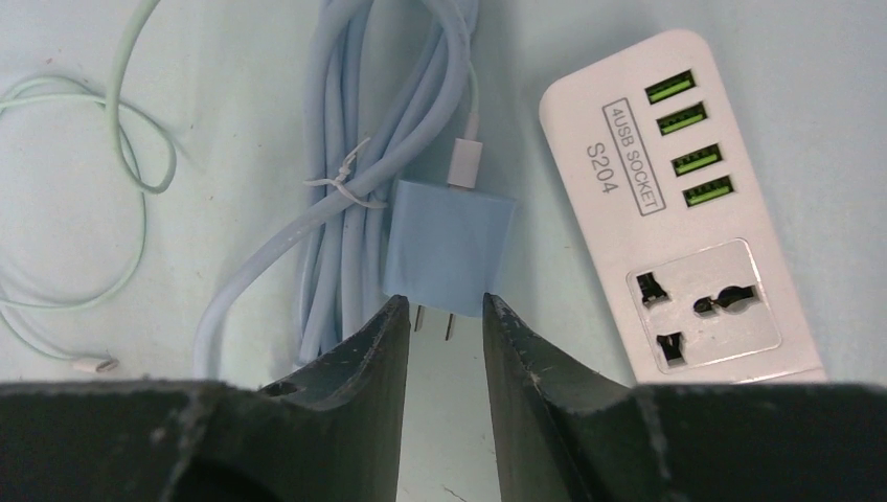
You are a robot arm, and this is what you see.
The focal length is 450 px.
How much is the width of the light-blue plug at [451, 224] in cm?
3.5
